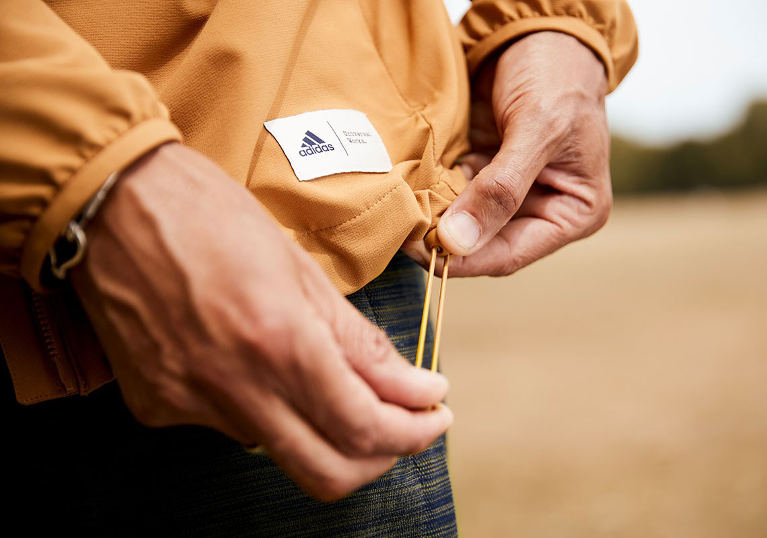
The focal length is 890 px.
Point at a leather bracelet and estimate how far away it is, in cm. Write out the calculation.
Position in the image: (77, 233)
Edges: (53, 275), (114, 171)
Apparent size = sqrt((114 - 53)**2 + (275 - 171)**2) = 121 px
Real size ~ 4.6 cm
Distance = focal length * real size / apparent size = 890 * 4.6 / 121 = 33.8 cm
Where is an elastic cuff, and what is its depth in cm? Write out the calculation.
Position in the image: (88, 188)
Edges: (21, 271), (157, 118)
Apparent size = sqrt((157 - 21)**2 + (271 - 118)**2) = 205 px
Real size ~ 7.8 cm
Distance = focal length * real size / apparent size = 890 * 7.8 / 205 = 33.9 cm
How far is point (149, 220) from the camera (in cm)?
33.4
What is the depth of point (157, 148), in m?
0.35
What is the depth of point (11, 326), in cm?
41.1
